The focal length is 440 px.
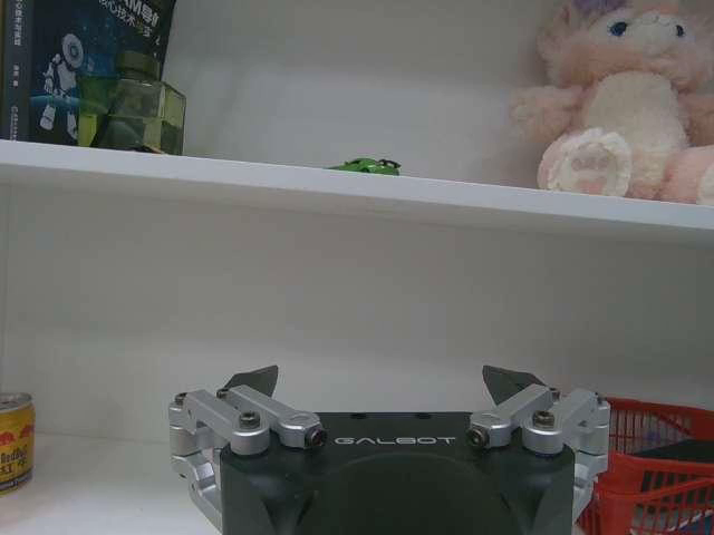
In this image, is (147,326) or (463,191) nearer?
(463,191)

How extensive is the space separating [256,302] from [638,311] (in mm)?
508

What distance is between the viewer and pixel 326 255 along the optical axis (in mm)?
574

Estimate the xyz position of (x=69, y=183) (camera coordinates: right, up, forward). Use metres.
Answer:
(-0.302, 0.095, 0.461)

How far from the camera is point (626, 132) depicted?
432mm

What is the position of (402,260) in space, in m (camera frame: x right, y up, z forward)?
(0.058, 0.017, 0.575)

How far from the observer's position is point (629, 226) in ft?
1.21

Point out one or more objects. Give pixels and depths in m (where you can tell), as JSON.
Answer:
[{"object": "toy car", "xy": [363, 166]}, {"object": "plush toy", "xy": [619, 100], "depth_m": 0.447}]

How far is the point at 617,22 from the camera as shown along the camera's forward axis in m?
0.46

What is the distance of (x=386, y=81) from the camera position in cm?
56.3

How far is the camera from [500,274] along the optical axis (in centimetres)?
57.7

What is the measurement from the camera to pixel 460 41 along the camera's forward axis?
22.00 inches

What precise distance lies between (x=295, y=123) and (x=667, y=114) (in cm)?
41.3

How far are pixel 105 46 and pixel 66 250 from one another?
0.862 feet

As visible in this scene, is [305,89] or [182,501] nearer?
[182,501]

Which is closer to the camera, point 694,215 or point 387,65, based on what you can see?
point 694,215

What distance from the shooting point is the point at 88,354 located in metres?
0.58

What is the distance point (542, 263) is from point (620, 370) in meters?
0.18
